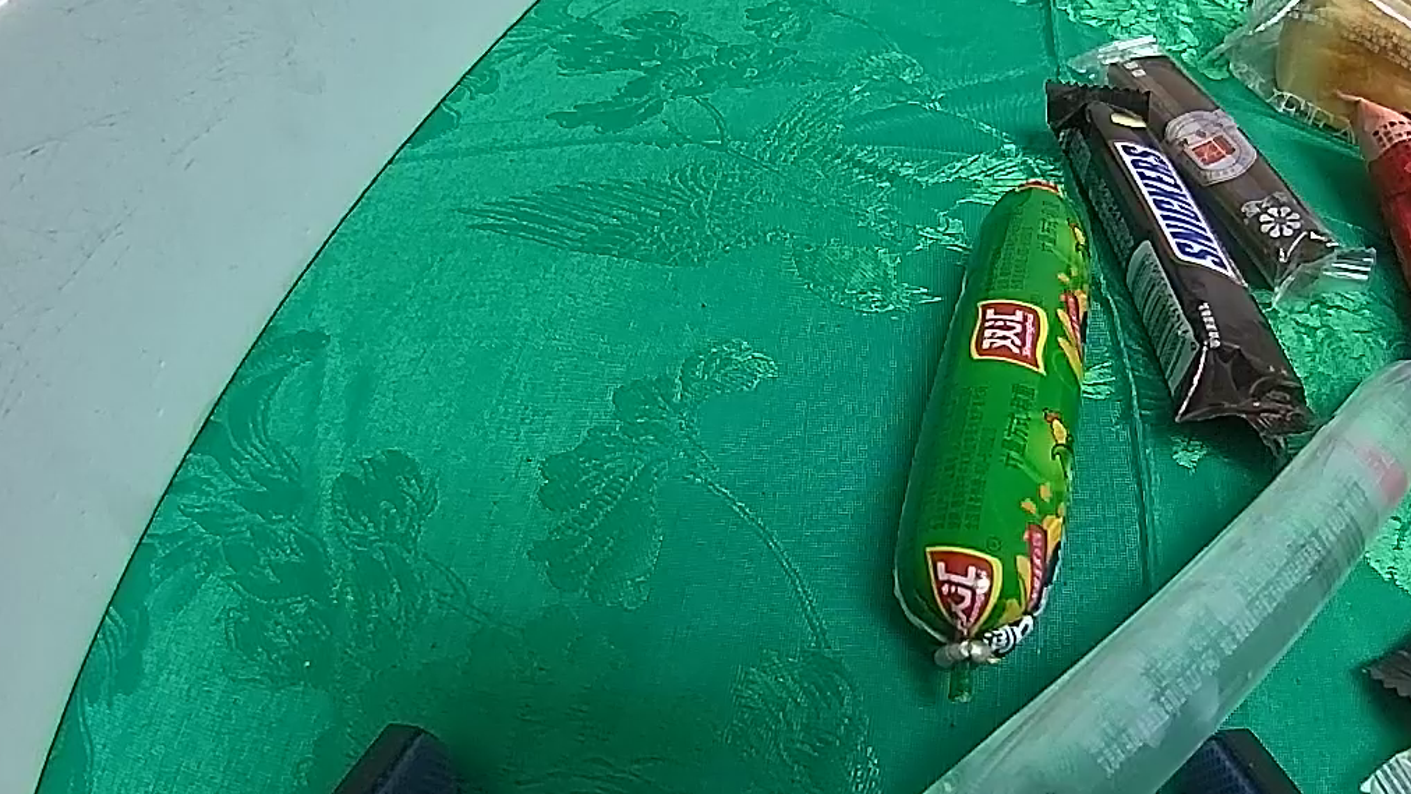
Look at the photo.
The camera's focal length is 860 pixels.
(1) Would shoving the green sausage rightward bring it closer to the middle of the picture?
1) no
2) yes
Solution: 1) no
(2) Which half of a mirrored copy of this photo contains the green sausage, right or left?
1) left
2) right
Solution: 1) left
